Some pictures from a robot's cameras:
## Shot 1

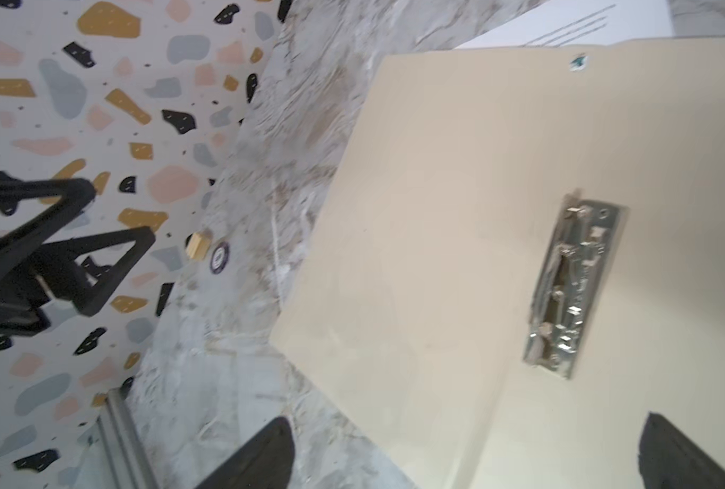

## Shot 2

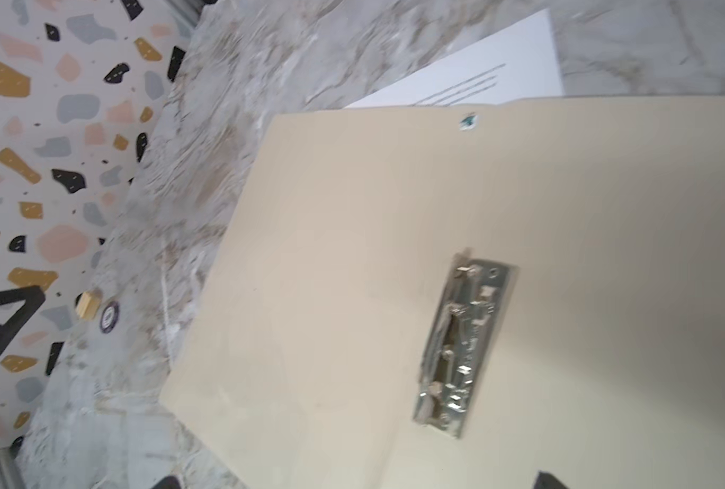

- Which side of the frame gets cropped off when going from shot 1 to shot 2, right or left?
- Left
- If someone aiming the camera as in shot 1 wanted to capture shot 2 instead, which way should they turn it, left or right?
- Right
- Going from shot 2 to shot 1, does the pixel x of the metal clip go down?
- No
